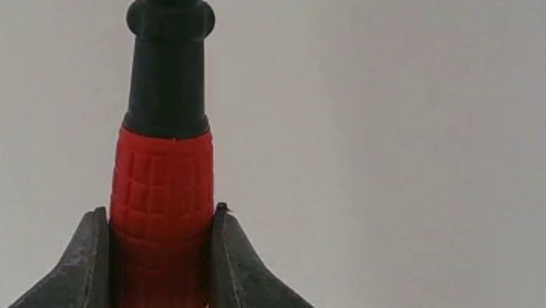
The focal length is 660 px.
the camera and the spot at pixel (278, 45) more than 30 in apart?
No.
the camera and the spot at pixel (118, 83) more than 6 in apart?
Yes.
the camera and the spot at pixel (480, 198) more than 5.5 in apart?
Yes.
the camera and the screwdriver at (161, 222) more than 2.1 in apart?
Yes.
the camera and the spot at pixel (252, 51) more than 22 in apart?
No.
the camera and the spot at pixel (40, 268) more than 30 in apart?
No.
